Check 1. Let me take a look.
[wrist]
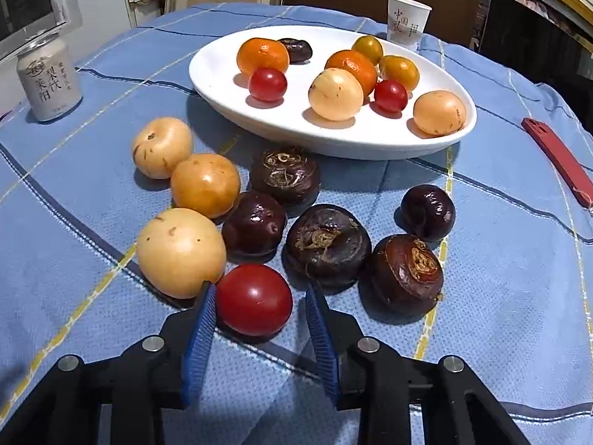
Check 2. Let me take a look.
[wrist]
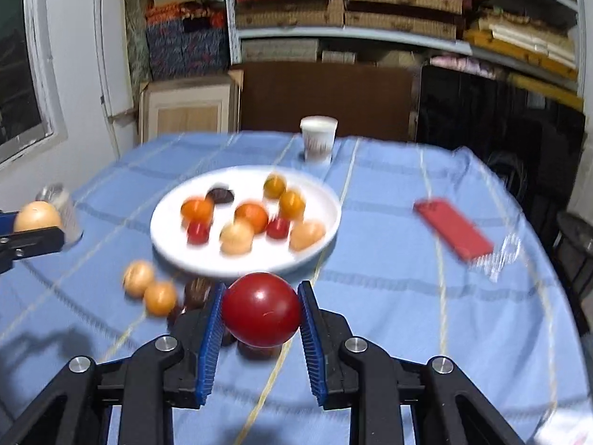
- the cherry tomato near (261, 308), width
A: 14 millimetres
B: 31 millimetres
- B
